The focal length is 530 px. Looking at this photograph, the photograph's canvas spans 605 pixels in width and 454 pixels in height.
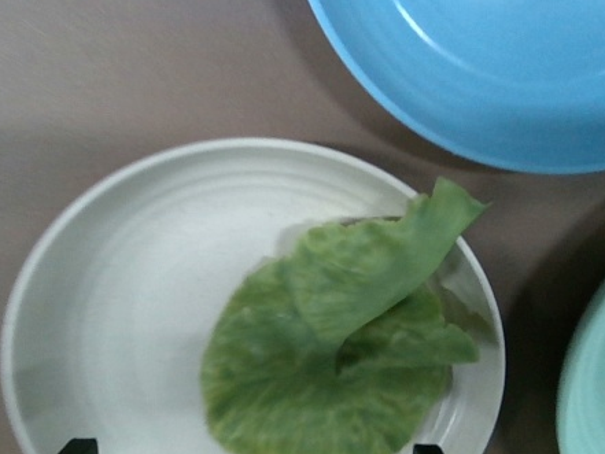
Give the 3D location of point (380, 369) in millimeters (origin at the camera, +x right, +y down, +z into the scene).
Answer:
(32, 58, 213)

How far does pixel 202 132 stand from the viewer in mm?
204

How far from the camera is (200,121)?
203mm

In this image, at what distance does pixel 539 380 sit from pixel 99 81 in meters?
0.223

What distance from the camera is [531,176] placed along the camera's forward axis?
0.215 m

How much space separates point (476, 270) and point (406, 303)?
0.028m

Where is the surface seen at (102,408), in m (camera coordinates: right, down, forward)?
(-0.086, 0.078, 0.220)

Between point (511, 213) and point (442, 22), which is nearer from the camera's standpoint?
point (442, 22)

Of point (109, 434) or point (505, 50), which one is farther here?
point (109, 434)

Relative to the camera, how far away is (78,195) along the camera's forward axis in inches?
8.17

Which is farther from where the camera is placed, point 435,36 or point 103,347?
point 103,347

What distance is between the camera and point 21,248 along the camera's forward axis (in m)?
0.211

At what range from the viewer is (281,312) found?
210 millimetres

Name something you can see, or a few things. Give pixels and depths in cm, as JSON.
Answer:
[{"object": "lettuce", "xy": [325, 351], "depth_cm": 21.1}]

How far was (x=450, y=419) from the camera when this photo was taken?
0.736 ft

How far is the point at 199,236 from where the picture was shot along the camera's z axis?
0.684 ft

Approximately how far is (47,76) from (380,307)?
0.489ft

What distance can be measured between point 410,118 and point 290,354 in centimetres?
10.3
